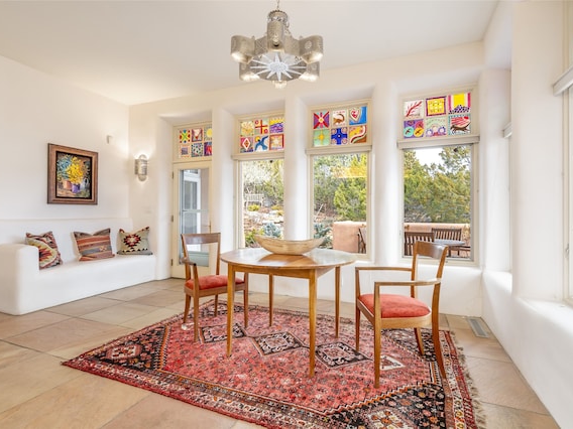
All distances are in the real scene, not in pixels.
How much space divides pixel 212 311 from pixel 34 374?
5.01 ft

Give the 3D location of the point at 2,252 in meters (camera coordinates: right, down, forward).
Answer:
(-3.07, 0.41, 3.37)

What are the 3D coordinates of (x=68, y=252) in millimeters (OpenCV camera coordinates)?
(-2937, 511, 4170)

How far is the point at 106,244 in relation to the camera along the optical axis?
4481 mm

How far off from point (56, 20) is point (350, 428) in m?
4.12

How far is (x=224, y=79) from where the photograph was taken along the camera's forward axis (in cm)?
416

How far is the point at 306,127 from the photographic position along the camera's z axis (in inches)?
163

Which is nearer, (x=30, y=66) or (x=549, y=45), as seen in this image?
(x=549, y=45)

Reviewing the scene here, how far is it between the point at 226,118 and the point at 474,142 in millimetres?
3274

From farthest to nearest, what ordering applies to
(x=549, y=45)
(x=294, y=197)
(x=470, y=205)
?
(x=294, y=197) → (x=470, y=205) → (x=549, y=45)

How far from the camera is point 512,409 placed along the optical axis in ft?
5.31

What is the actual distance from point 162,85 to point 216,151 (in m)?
1.19

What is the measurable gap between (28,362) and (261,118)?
3714 mm

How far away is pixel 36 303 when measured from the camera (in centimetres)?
342

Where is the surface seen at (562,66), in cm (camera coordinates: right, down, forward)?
(181, -97, 193)

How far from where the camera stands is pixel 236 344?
2479 millimetres

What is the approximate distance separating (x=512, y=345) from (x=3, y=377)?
11.5 ft

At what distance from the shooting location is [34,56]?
143 inches

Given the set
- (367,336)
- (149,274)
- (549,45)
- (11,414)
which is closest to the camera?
(11,414)

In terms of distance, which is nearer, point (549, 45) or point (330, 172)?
point (549, 45)

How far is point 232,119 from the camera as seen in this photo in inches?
183

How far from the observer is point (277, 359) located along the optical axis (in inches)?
87.8
